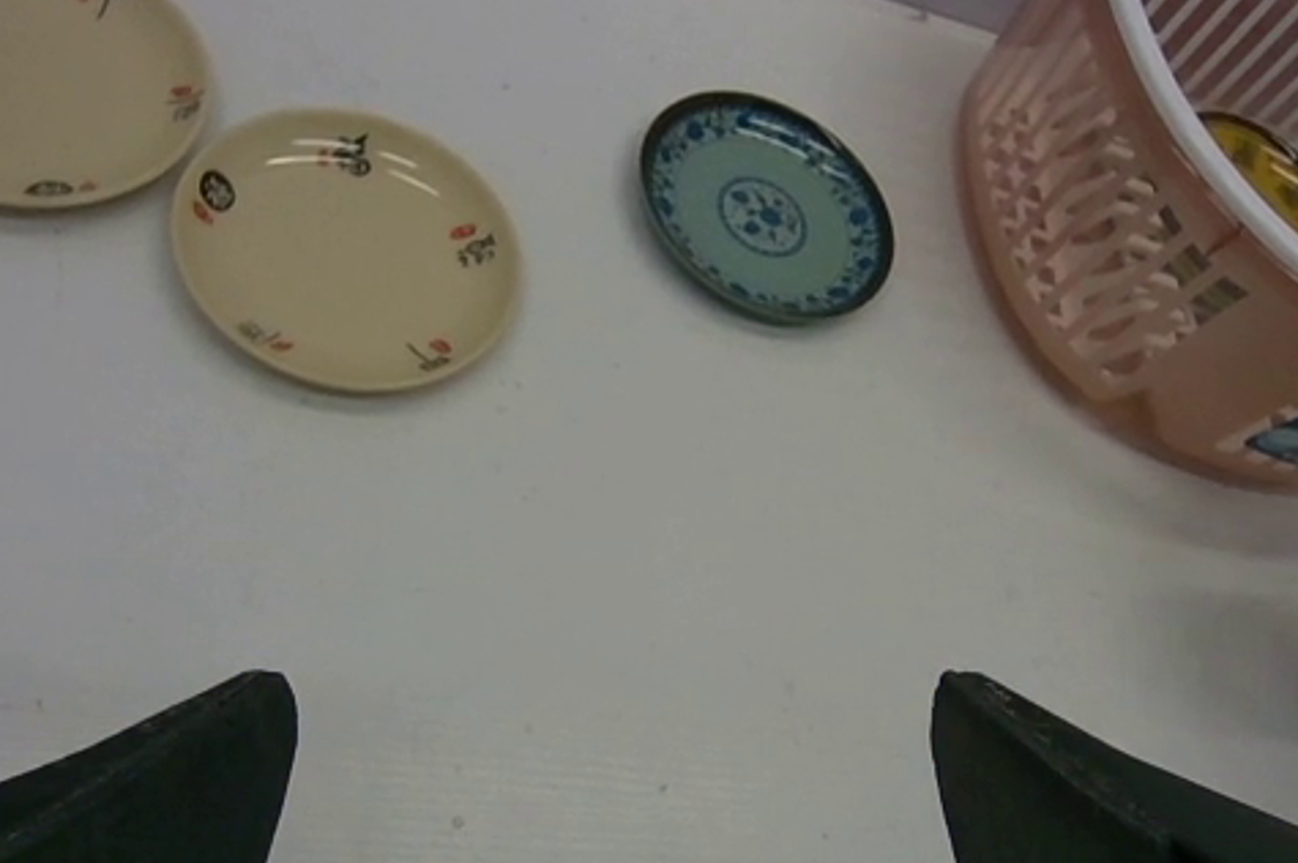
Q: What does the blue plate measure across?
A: 0.146 metres
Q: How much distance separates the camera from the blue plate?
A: 0.575 metres
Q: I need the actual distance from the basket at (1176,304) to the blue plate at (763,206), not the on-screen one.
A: 0.215 metres
